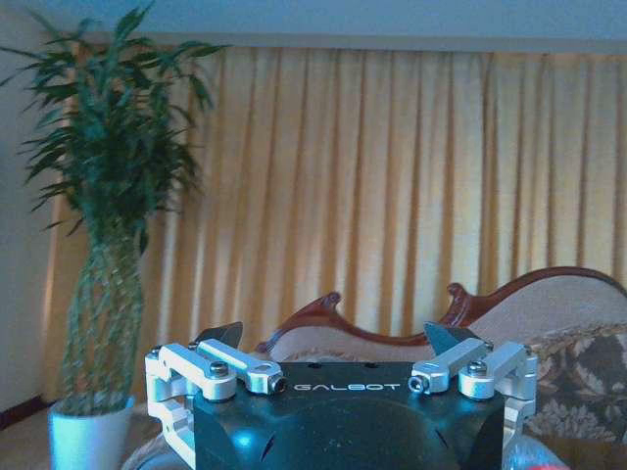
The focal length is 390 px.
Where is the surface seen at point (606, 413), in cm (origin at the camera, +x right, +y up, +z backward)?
(103.3, -61.7, -135.1)

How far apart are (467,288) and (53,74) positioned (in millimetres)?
2439

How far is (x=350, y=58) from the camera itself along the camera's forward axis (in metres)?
2.378

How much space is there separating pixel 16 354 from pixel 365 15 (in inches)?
105.37

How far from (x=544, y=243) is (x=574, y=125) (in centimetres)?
72.8

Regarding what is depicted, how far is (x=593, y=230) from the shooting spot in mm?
2236

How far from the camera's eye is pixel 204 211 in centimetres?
239.0

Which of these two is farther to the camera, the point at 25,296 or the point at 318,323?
the point at 25,296

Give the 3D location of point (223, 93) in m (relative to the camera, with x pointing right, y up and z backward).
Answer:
(-0.571, 0.920, -2.420)

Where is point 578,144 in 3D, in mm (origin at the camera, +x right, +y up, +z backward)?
(1568, 565, -2271)

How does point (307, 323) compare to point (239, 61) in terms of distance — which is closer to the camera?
point (307, 323)

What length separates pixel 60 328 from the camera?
7.773 feet

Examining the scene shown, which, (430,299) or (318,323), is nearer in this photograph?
(318,323)

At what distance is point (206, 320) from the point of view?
2344mm

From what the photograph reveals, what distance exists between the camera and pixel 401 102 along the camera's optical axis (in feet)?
7.672

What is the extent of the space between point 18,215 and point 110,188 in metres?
0.990

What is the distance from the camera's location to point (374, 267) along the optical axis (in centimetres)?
229.5

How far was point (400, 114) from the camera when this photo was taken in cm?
233.5

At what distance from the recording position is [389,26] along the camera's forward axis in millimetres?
2022

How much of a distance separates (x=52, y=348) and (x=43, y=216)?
2.684ft

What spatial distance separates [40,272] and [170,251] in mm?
794
